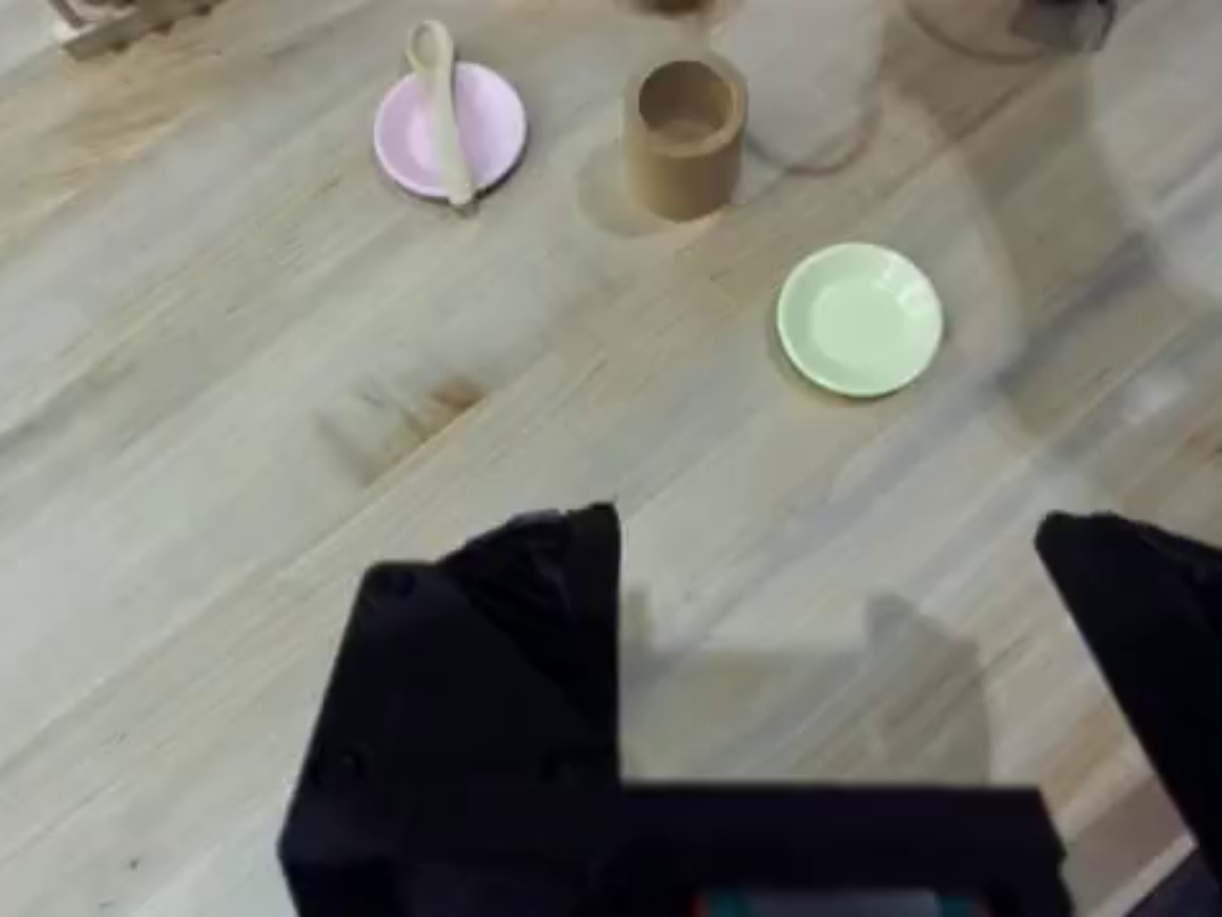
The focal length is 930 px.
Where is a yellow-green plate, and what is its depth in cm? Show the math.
Position in the image: (859, 306)
Edges: (777, 320), (943, 320)
Size in pixels = 943 - 777 = 166 px
Real size ≈ 8.0 cm
Distance from the camera = focal length * real size / size in pixels = 930 * 8.0 / 166 = 44.8 cm
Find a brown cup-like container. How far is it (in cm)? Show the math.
Position in the image: (688, 92)
Edges: (686, 57), (686, 217)
Size in pixels = 217 - 57 = 160 px
Real size ≈ 7.4 cm
Distance from the camera = focal length * real size / size in pixels = 930 * 7.4 / 160 = 43.0 cm
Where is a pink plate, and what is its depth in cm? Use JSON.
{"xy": [490, 110], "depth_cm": 48.8}
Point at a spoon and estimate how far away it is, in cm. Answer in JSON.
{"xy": [428, 39], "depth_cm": 50.5}
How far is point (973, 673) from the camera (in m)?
0.418
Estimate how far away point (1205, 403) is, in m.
0.447
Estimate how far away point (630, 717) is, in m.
0.417
